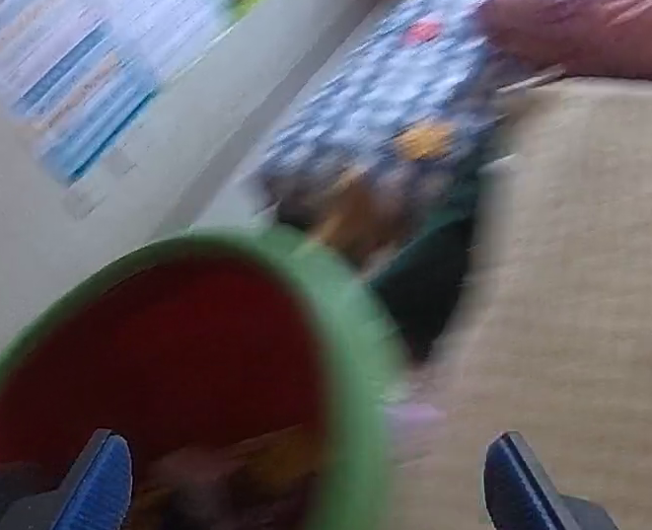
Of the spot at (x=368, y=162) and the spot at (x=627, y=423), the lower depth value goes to the spot at (x=627, y=423).
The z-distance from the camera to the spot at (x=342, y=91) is 42.8 inches.
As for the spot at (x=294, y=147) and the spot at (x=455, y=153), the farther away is the spot at (x=294, y=147).
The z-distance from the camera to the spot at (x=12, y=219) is 55.3 inches.
